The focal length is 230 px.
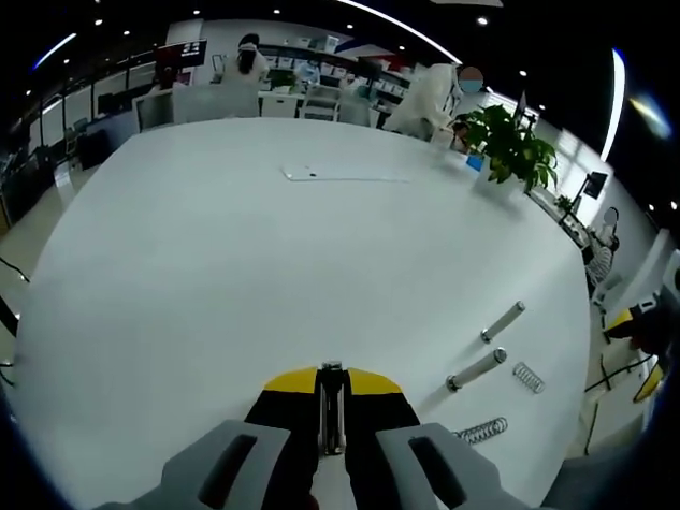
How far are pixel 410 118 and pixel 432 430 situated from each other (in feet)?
4.92

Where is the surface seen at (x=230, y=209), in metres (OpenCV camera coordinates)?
(-0.135, -0.057, 0.256)

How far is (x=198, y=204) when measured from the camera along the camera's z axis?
0.25 metres

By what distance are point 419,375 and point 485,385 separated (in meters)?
0.08

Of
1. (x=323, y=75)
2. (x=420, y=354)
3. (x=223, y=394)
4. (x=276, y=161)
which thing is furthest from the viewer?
(x=323, y=75)

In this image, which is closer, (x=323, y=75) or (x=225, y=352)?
(x=225, y=352)

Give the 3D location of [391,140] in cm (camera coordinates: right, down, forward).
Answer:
(21.7, -48.5, 85.5)

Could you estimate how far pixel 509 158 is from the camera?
1.705ft

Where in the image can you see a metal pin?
(332, 410)

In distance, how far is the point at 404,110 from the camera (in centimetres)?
118.7

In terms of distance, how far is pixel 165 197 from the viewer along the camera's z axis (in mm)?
249

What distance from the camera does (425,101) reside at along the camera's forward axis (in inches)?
41.60

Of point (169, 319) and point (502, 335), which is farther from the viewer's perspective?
point (502, 335)

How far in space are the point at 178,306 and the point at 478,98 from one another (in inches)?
268.26

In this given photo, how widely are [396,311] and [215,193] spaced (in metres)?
0.28

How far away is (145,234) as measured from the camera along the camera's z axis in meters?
0.19

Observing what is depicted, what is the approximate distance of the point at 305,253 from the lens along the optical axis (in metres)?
0.23

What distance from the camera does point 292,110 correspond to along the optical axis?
2.28m
